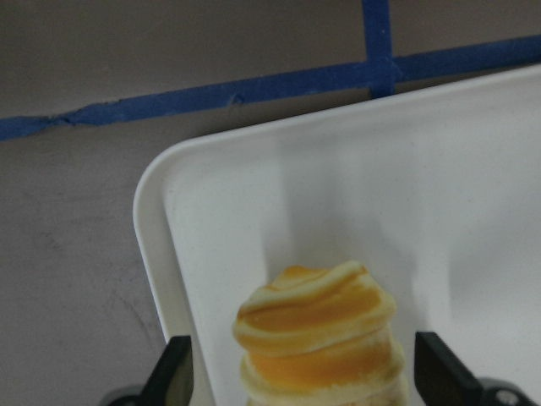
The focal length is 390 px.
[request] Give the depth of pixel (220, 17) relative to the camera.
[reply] Approximately 16.1 centimeters.
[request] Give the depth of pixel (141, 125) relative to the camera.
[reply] Approximately 17.5 centimeters.
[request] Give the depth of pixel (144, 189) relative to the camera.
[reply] Approximately 16.7 centimeters.
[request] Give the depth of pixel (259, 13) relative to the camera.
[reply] Approximately 15.9 centimeters.
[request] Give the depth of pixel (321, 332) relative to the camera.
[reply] Approximately 14.3 centimeters.
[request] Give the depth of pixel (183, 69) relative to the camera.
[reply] Approximately 16.8 centimeters.
